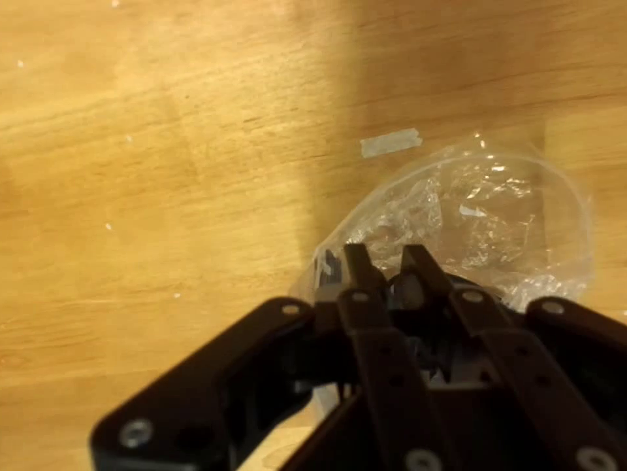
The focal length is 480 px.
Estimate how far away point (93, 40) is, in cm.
33.6
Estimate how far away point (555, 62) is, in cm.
30.8
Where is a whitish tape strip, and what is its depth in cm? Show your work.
Position in the image: (401, 139)
Edge pixels: (361, 150), (418, 135)
Size in pixels = √((418 − 361)² + (150 − 135)²) = 59 px
Actual size ≈ 4.0 cm
Distance = focal length × actual size ÷ size in pixels = 480 × 4.0 ÷ 59 = 32.5 cm
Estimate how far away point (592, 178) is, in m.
0.329
